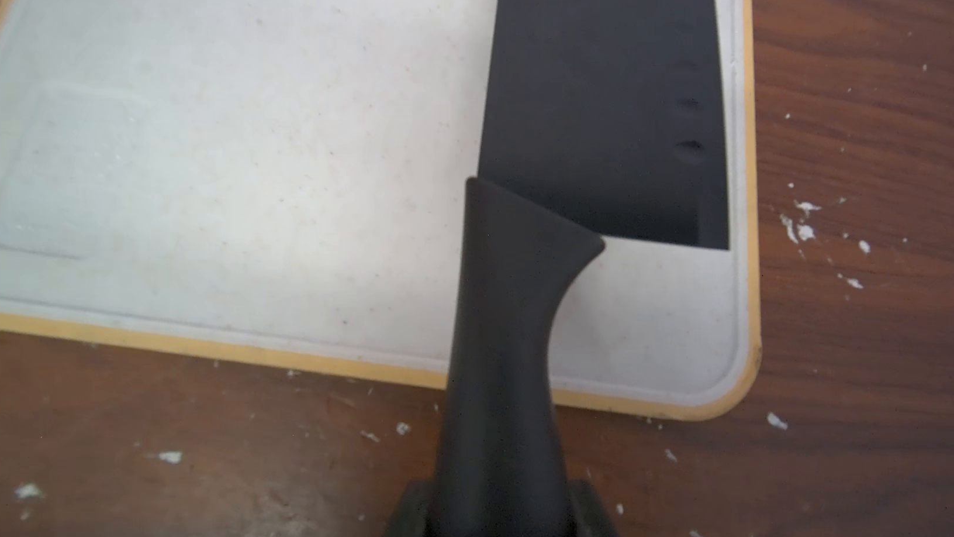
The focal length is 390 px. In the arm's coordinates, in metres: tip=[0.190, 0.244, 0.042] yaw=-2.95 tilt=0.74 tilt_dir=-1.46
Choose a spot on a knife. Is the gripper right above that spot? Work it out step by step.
Knife: at (600, 65)
Where the gripper would land: (474, 466)
Gap right in the picture: about 0.043 m
Gap up in the picture: about 0.127 m
Picture right, in the arm's axes = (cos(yaw), sin(yaw)) = (cos(-2.95), sin(-2.95)) = (-0.982, -0.190)
Picture up, in the arm's axes = (-sin(yaw), cos(yaw)) = (0.190, -0.982)
Move = gap right * picture right + gap up * picture up = 0.043 * (-0.982, -0.190) + 0.127 * (0.190, -0.982) = (-0.018, -0.133) m
New position = tip + move = (0.190, 0.244) + (-0.018, -0.133) = (0.172, 0.111) m
Distance to move = sqrt((-0.018)^2 + (-0.133)^2) = 0.134 m
Lined up (within 0.02 m)? 0.134 >= 0.02, so no
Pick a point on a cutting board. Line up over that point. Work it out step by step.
Cutting board: at (248, 114)
Where the gripper would land: (474, 466)
Gap right in the picture: about -0.082 m
Gap up in the picture: about 0.108 m
Picture right, in the arm's axes = (cos(yaw), sin(yaw)) = (cos(-2.95), sin(-2.95)) = (-0.982, -0.190)
Picture up, in the arm's axes = (-sin(yaw), cos(yaw)) = (0.190, -0.982)
Move = gap right * picture right + gap up * picture up = -0.082 * (-0.982, -0.190) + 0.108 * (0.190, -0.982) = (0.101, -0.090) m
New position = tip + move = (0.190, 0.244) + (0.101, -0.090) = (0.291, 0.154) m
Distance to move = sqrt(0.101^2 + (-0.090)^2) = 0.135 m
Lined up before moving (within 0.02 m)? 0.135 >= 0.02, so no
